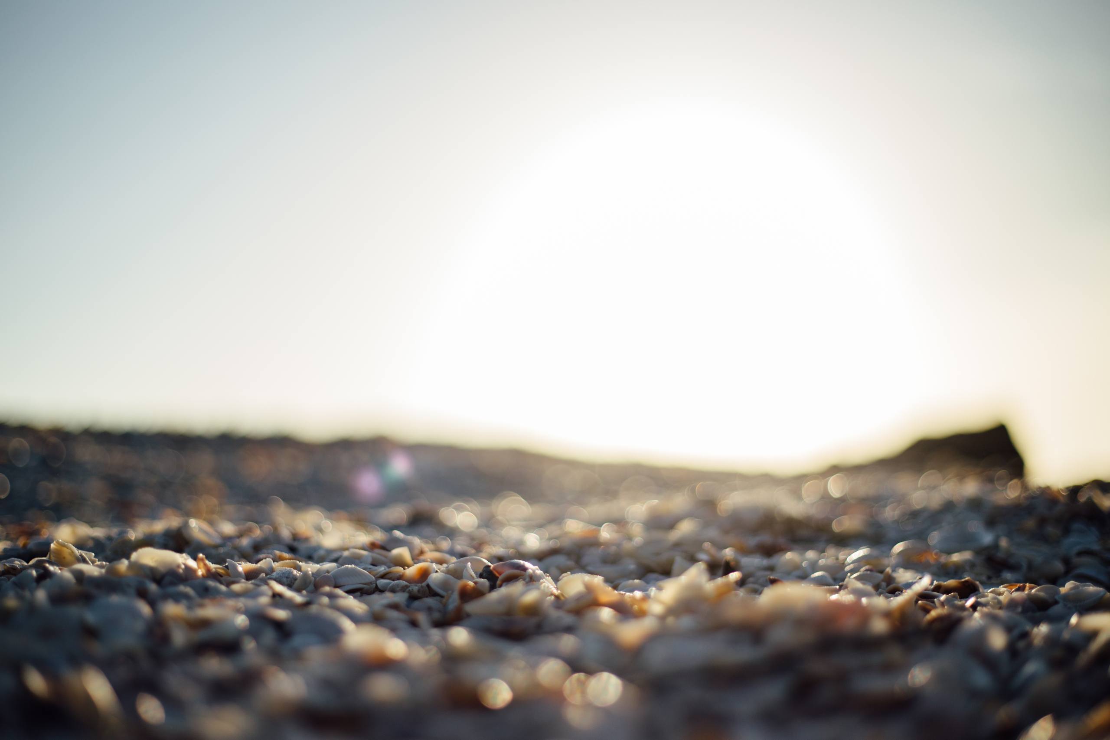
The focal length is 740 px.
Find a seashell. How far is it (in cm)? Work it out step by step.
Location: (374, 644)
Opposite edges: (341, 638), (407, 652)
Size in the image = √((407 − 341)² + (652 − 638)²) = 67 px
Real size ≈ 1.9 cm
Distance from the camera = focal length × real size / size in the image = 740 × 1.9 / 67 = 21.0 cm
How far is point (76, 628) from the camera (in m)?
0.213
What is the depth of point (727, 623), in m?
0.214
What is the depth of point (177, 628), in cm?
21.6
